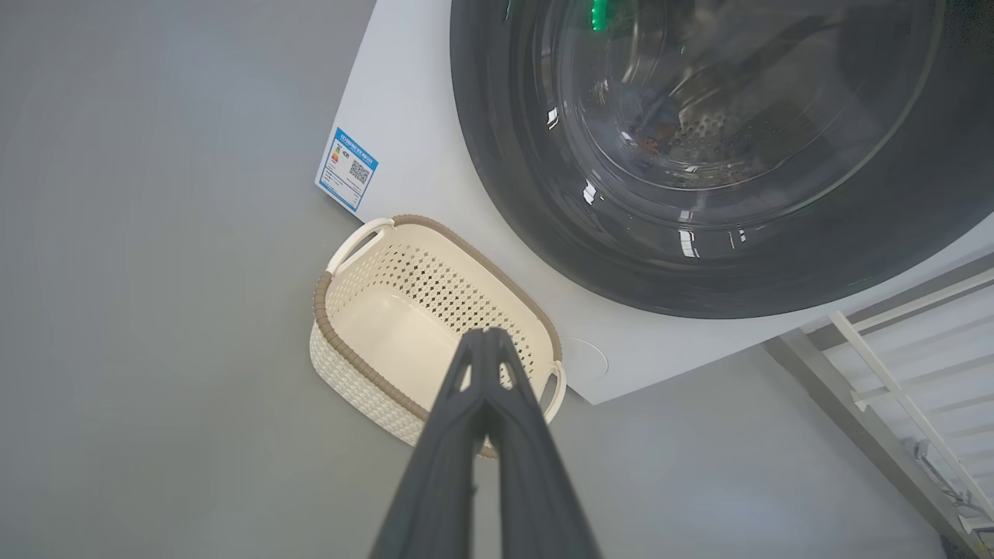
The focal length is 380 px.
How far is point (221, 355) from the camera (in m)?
0.395
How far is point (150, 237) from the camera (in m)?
0.409
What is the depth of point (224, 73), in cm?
57.0
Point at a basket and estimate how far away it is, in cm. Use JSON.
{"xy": [408, 289], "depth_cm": 56.2}
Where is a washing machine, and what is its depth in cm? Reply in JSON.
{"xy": [705, 161], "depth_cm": 39.6}
